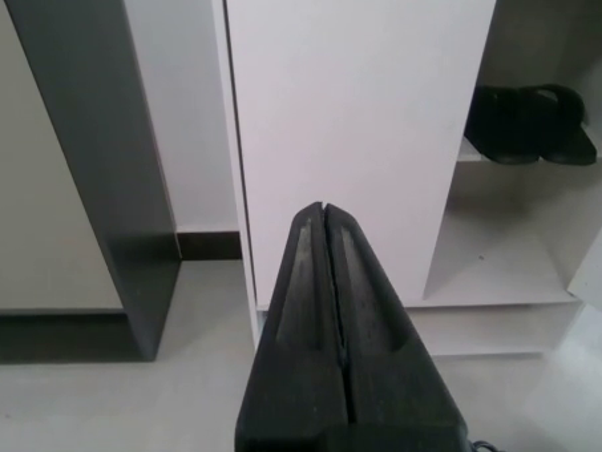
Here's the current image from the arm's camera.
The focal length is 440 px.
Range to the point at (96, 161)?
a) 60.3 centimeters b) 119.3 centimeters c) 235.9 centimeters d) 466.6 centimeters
a
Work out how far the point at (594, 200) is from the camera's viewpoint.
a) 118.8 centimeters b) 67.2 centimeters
b
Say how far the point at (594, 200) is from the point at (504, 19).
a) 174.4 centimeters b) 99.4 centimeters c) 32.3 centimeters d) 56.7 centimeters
c
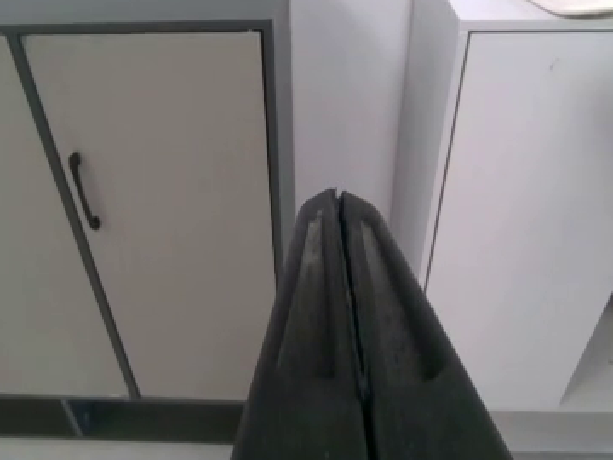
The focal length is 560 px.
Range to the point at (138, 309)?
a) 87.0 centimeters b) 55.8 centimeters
a
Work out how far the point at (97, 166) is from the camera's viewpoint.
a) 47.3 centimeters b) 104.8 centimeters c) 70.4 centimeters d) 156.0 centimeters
c
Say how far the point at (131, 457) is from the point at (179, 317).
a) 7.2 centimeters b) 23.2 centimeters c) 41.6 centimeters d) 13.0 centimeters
c
